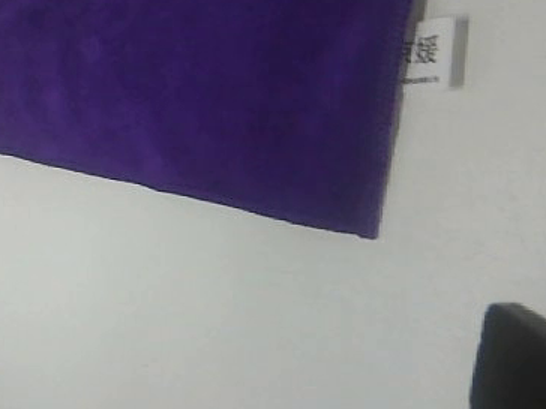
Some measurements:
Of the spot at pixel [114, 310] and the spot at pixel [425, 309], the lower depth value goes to the spot at pixel [425, 309].
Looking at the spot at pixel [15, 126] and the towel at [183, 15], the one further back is the spot at pixel [15, 126].
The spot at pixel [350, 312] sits 28.9 centimeters from the camera.
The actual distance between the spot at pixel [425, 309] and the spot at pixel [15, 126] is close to 24.3 centimeters.
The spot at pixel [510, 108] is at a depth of 25.7 centimeters.
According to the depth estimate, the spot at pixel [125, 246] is 35.2 centimeters from the camera.
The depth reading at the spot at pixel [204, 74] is 32.4 centimeters.
